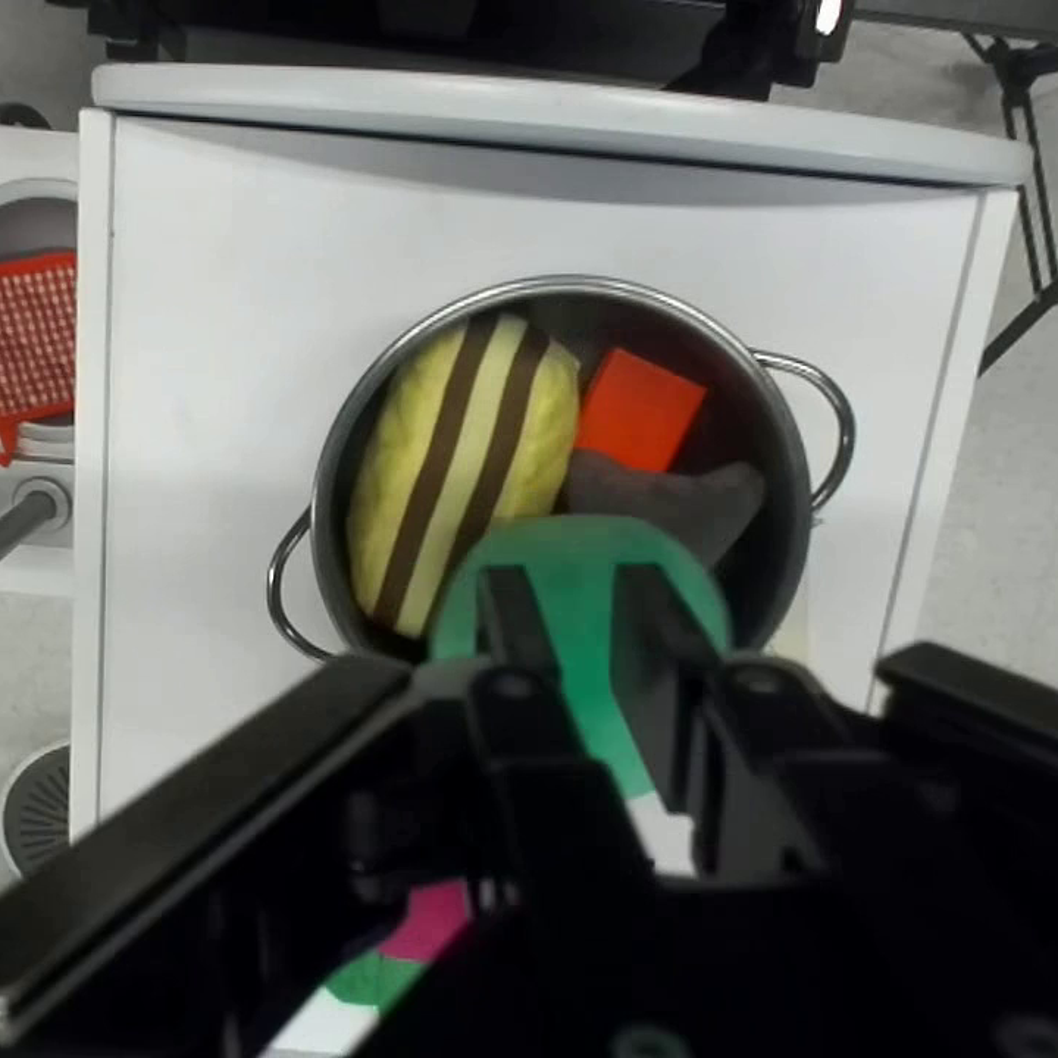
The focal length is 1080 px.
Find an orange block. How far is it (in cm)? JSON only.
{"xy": [639, 413], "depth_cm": 29.1}
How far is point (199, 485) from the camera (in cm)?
32.2
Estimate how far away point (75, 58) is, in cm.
104.7
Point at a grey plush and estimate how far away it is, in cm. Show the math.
Location: (669, 498)
Endpoints: (574, 455), (749, 524)
Size in the image = √((749 - 574)² + (524 - 455)²) = 188 px
Real size ≈ 4.7 cm
Depth = focal length · real size / size in the image = 1080 · 4.7 / 188 = 27.0 cm
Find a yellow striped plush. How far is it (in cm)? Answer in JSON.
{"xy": [470, 469], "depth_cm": 26.8}
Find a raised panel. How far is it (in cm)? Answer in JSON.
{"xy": [559, 125], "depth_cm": 24.4}
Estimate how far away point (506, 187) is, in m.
0.297
